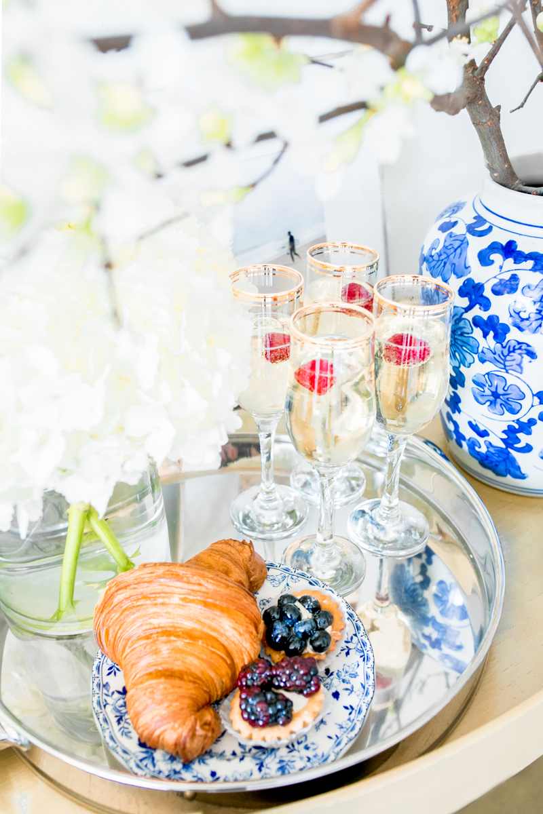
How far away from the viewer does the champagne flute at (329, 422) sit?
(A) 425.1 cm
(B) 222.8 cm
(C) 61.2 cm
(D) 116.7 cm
C

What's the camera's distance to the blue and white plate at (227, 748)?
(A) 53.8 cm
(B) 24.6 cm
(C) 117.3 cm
A

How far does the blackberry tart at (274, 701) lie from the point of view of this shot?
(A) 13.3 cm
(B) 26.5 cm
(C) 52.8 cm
C

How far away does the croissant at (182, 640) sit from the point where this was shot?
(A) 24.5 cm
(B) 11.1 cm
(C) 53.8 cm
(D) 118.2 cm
C

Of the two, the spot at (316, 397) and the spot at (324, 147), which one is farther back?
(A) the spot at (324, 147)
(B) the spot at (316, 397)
B

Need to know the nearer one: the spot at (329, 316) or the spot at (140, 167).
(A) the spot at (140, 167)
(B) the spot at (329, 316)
A

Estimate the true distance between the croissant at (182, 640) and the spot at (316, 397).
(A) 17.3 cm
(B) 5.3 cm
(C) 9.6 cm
A

